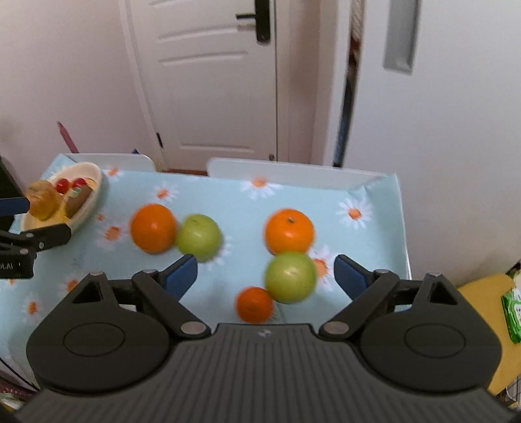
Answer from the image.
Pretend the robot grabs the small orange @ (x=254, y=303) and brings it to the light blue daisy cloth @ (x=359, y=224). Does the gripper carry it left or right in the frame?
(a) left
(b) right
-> (b)
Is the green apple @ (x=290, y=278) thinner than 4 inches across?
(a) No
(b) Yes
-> (b)
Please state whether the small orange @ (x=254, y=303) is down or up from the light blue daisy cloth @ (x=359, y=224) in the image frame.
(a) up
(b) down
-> (b)
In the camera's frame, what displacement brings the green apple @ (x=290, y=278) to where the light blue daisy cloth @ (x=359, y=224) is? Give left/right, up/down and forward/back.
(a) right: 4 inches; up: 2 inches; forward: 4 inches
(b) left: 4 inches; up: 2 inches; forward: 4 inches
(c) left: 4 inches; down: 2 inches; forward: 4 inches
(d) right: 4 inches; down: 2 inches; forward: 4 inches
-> (a)
